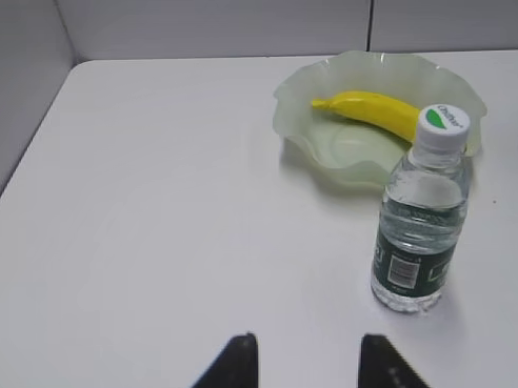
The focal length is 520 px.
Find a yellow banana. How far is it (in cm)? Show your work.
Location: (387, 113)
Edge pixels: (362, 121), (372, 92)
Apparent size = sqrt((372 - 362)**2 + (121 - 92)**2) = 31 px
Actual size ~ 3.2 cm
Distance from the camera = focal length * actual size / apparent size = 520 * 3.2 / 31 = 53.7 cm
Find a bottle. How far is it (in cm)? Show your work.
Location: (423, 212)
Edge pixels: (384, 200), (464, 216)
Apparent size = sqrt((464 - 384)**2 + (216 - 200)**2) = 82 px
Actual size ~ 5.4 cm
Distance from the camera = focal length * actual size / apparent size = 520 * 5.4 / 82 = 34.2 cm
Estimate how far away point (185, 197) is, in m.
0.52
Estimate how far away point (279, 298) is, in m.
0.43
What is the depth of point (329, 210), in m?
0.50
